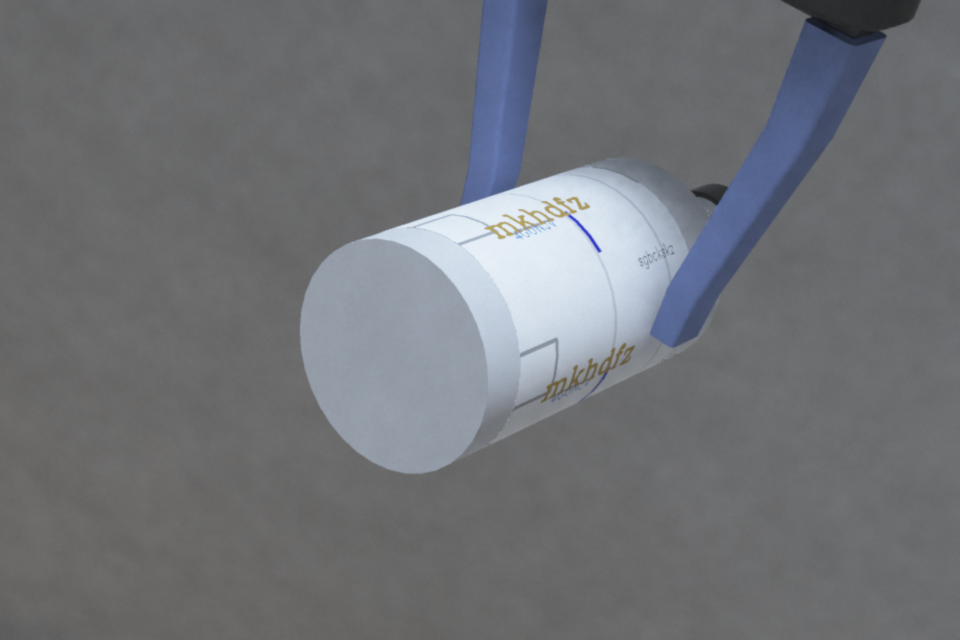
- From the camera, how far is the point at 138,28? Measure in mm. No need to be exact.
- 1032 mm
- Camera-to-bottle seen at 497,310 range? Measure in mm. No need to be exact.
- 559 mm
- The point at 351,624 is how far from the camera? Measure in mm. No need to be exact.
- 1446 mm
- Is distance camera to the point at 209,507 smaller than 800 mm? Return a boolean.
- false
